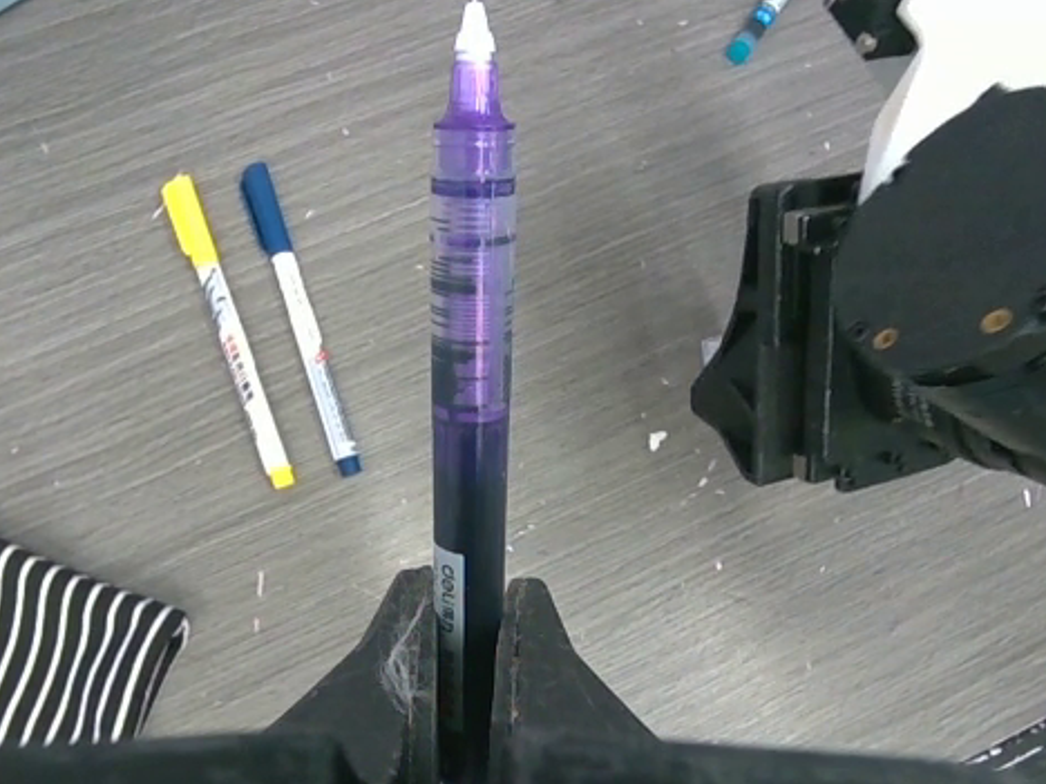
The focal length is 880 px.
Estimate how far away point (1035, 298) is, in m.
0.146
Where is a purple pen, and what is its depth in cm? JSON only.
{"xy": [474, 170], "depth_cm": 9.2}
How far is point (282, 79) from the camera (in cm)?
39.1
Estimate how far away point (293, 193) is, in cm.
38.6
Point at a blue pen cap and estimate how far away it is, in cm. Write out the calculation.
Location: (260, 199)
Edge pixels: (251, 167), (277, 252)
Apparent size = √((277 - 251)² + (252 - 167)²) = 89 px
Physical size ≈ 3.9 cm
Distance from the camera = focal length × physical size / apparent size = 880 × 3.9 / 89 = 38.6 cm
